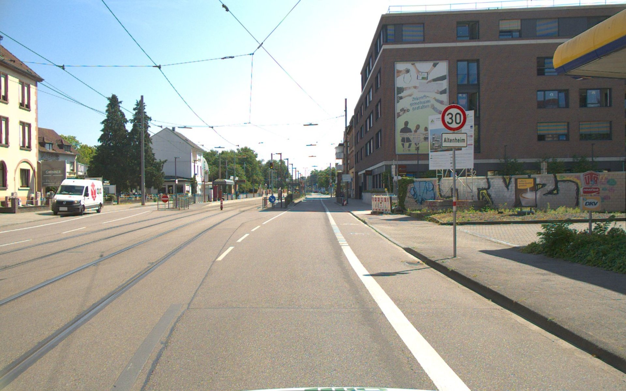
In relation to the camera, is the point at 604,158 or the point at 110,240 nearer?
the point at 110,240

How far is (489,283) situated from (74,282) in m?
7.03

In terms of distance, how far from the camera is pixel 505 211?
2341 cm

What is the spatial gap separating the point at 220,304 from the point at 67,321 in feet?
6.25

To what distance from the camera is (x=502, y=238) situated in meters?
16.3

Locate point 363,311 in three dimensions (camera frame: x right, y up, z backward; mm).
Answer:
(588, -1481, -6875)

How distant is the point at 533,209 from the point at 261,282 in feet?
62.1

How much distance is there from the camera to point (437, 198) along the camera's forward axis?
3188 centimetres

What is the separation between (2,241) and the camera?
18.3 m

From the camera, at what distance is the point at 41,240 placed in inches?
711

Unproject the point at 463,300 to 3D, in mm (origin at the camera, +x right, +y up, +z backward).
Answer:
(2137, -1515, -7722)

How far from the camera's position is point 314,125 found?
60.3 meters

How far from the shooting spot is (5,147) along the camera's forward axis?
138ft

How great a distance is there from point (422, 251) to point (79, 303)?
8.29 meters

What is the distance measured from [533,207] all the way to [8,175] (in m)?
39.6

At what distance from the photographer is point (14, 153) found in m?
43.5

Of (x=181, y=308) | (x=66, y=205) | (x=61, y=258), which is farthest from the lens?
(x=66, y=205)

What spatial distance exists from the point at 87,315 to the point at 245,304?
202 cm

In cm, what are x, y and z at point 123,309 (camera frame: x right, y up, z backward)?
(-257, -148, -695)

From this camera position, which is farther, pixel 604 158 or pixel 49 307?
pixel 604 158

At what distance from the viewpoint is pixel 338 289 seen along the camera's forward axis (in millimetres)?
8591

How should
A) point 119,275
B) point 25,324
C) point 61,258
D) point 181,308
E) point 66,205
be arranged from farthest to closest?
point 66,205, point 61,258, point 119,275, point 181,308, point 25,324

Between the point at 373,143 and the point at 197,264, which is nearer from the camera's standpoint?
the point at 197,264
